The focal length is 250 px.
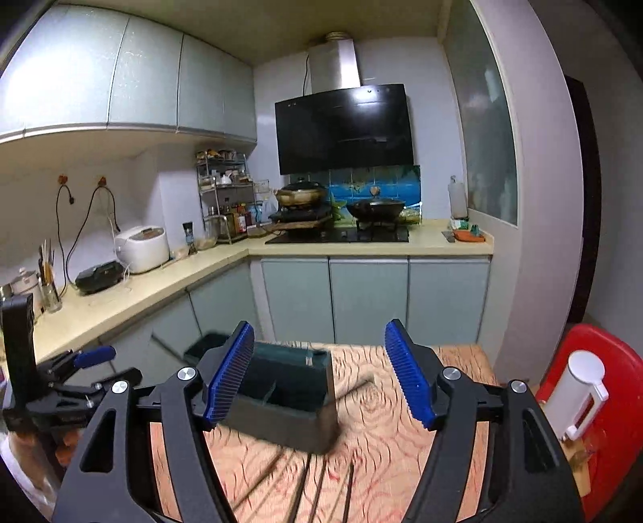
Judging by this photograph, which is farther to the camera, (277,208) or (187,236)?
(277,208)

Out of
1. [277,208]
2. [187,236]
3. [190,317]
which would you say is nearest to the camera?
[190,317]

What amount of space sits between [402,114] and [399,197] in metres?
0.525

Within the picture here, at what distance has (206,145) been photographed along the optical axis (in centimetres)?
133.5

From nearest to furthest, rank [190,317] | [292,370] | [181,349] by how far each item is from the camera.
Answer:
[292,370], [181,349], [190,317]

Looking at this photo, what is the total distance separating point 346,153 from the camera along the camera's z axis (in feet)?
4.559

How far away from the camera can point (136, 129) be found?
738 millimetres

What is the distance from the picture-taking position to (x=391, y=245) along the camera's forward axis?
104.8cm

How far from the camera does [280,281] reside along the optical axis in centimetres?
126.2

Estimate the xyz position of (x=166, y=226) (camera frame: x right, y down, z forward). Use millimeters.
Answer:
(-840, -194, 1149)

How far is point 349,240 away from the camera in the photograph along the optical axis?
1.198 m

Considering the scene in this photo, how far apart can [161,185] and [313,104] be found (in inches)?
40.45

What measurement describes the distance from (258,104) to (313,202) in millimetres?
986

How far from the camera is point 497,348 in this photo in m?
0.760

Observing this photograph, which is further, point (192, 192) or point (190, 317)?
point (192, 192)

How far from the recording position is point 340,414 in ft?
1.213

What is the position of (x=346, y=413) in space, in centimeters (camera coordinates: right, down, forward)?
(4.4, 26.3, 37.0)

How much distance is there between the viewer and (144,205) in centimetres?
115.5

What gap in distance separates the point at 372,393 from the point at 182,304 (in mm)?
781

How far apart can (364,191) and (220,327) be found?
116.5cm

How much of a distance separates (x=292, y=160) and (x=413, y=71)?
103.6cm

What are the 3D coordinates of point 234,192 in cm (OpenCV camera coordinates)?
(-59.2, -47.2, 156.8)

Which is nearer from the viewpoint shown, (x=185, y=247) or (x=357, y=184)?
(x=185, y=247)
